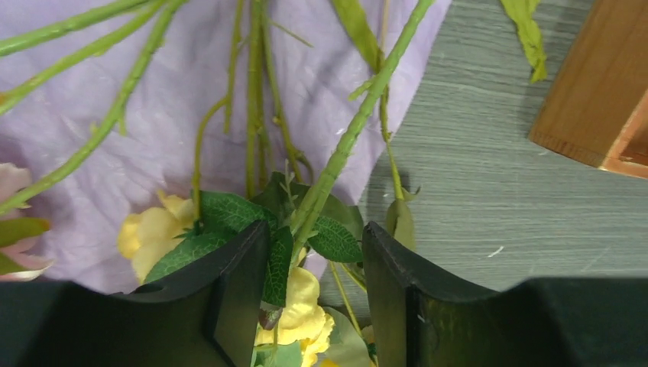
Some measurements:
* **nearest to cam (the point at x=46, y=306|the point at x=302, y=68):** the point at x=46, y=306
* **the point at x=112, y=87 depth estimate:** 5.7 inches
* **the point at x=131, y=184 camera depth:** 6.5 inches
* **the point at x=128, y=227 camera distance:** 6.1 inches
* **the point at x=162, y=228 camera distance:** 5.9 inches
